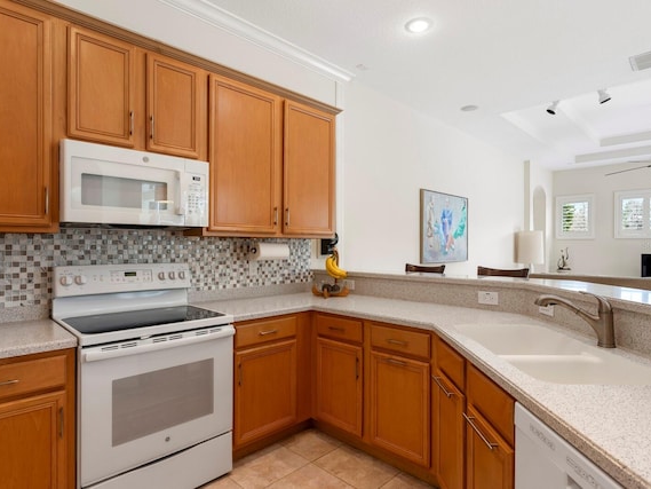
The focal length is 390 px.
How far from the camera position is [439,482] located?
6.35ft

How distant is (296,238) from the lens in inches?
123

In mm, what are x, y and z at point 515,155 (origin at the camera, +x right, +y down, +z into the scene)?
(3186, -1497, 6584)

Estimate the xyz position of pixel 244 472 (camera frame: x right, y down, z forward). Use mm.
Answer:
(-455, 1275, 2172)

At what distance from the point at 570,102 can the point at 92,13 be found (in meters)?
5.14

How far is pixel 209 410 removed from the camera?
2037 mm

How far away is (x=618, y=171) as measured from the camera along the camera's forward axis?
7309mm

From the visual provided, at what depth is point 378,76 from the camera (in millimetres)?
3502

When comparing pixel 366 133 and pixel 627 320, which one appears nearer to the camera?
pixel 627 320

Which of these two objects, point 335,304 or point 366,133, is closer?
point 335,304

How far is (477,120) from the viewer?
4.79m

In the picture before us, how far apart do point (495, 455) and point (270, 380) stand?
4.60 ft

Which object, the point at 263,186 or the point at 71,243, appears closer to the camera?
the point at 71,243

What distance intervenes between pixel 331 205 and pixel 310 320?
0.95m

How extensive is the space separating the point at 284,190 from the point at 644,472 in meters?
2.35

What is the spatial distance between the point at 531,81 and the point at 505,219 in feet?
10.2

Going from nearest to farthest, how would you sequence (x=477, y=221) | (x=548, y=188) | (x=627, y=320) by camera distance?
1. (x=627, y=320)
2. (x=477, y=221)
3. (x=548, y=188)

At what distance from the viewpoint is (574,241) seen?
7.75m

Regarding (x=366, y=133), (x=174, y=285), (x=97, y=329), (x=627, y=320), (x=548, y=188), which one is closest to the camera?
(x=627, y=320)

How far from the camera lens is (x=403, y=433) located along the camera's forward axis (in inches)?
83.9

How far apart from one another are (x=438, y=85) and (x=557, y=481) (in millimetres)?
3500

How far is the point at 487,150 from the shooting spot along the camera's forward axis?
5.86 metres

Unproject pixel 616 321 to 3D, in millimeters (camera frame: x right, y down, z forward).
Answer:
(1152, 304, 1563)
